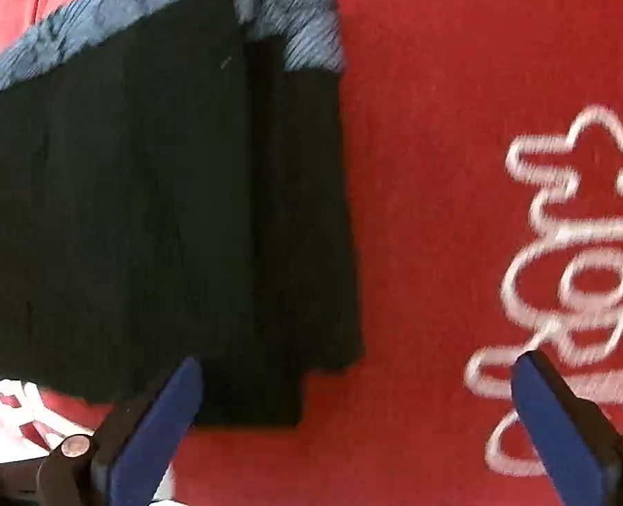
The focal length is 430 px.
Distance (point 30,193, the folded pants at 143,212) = 7.4 centimeters
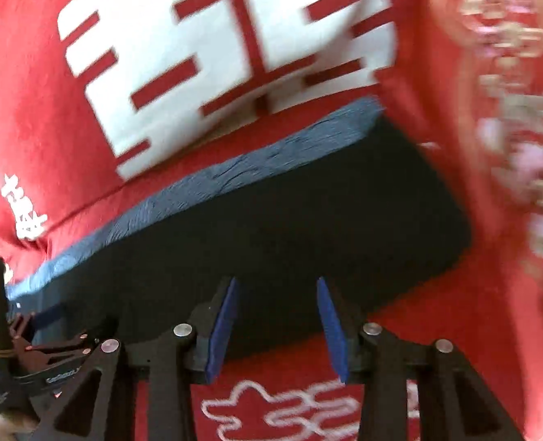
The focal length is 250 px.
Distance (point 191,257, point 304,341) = 10.9 centimeters
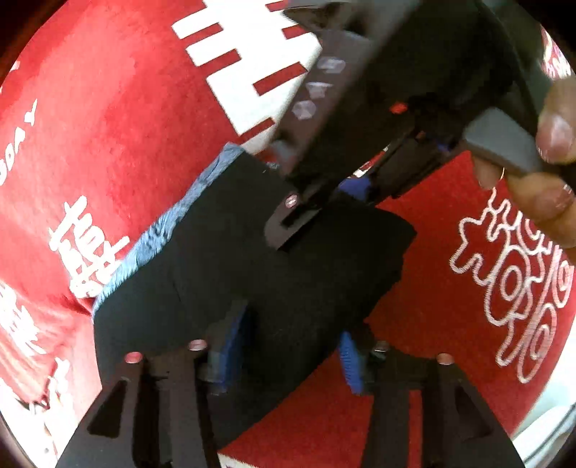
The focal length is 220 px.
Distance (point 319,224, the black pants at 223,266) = 6.4 centimeters
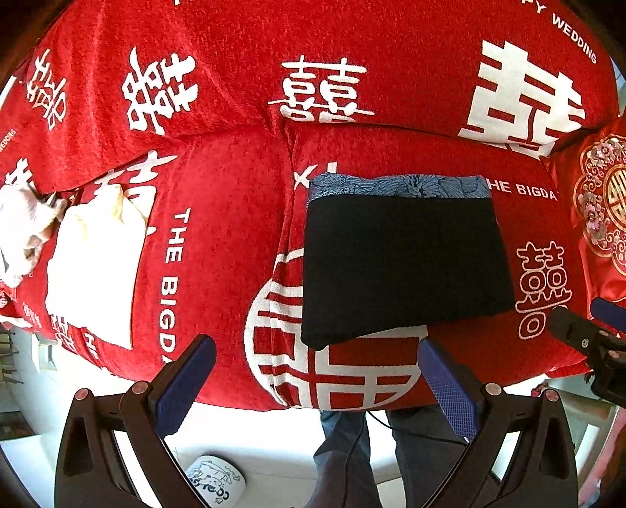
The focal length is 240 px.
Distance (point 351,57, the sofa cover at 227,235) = 36.1 centimeters
